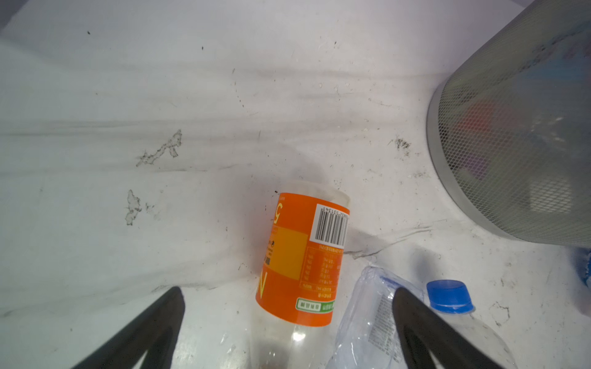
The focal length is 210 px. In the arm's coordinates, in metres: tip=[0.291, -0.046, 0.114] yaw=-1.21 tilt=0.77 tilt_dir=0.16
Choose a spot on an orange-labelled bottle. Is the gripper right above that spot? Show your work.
Orange-labelled bottle: pixel (300, 255)
Going straight down, the gripper lands at: (278, 283)
Gap right in the image ≈ 0.014 m
Gap up in the image ≈ 0.016 m
Image right, in the arm's axes = (cos(yaw), sin(yaw)) = (cos(-1.21), sin(-1.21)) = (0.353, -0.936)
Image up, in the arm's axes = (-sin(yaw), cos(yaw)) = (0.936, 0.353)
Move = gap right × image right + gap up × image up = 0.014 × (0.353, -0.936) + 0.016 × (0.936, 0.353) = (0.020, -0.007) m
Target = tip + move = (0.291, -0.046) + (0.020, -0.007) = (0.311, -0.053) m
Distance to move = √(0.020² + (-0.007)²) = 0.021 m
Lined up (within 0.02 m)? 0.021 ≥ 0.02, so no
